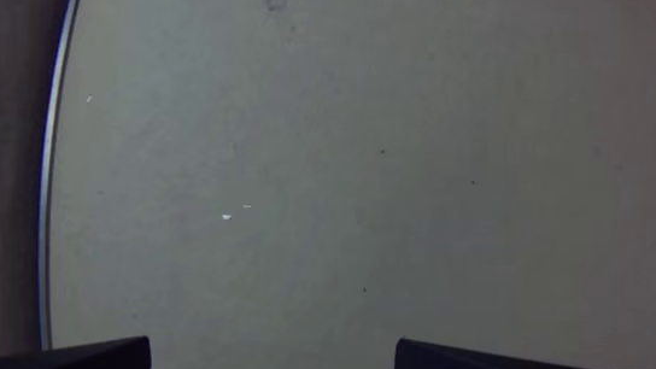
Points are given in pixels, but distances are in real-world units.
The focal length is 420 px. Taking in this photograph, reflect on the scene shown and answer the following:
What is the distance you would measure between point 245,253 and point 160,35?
0.33m

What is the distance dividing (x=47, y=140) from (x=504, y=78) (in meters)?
0.64

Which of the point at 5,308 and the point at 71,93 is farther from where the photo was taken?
the point at 71,93

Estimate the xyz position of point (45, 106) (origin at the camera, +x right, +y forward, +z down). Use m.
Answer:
(-0.418, 0.519, -0.134)

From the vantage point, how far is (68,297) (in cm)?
48.5

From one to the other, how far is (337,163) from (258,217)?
0.11 metres

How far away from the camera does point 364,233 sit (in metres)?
0.49

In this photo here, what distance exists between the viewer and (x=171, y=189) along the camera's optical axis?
49.9 centimetres

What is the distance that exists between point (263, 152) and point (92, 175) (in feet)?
0.79

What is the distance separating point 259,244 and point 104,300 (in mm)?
231

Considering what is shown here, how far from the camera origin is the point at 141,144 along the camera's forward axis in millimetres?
506

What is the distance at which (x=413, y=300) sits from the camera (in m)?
0.48

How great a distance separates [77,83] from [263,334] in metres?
0.44

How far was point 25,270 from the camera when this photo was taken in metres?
0.49

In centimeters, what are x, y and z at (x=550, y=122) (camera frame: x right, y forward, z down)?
(30.3, 50.6, -9.2)

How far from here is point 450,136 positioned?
50.5 centimetres

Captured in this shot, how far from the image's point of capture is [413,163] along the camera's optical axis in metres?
0.50

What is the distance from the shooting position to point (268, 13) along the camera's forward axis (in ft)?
1.72

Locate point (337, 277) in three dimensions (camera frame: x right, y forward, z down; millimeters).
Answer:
(12, 486, 110)
